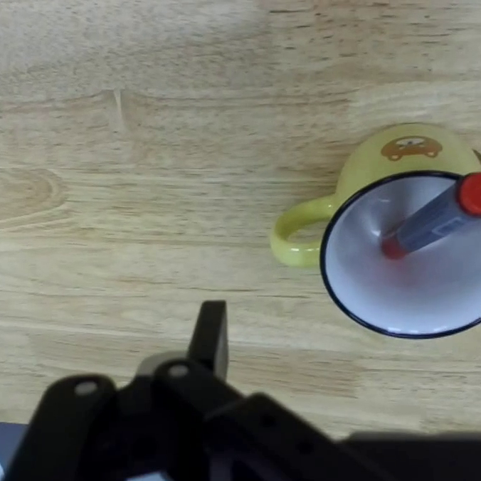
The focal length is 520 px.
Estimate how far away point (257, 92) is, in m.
0.313
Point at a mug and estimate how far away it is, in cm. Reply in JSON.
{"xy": [416, 146], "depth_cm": 26.5}
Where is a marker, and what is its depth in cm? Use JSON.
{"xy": [470, 201], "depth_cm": 20.9}
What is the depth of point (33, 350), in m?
0.471
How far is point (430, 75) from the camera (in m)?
0.292
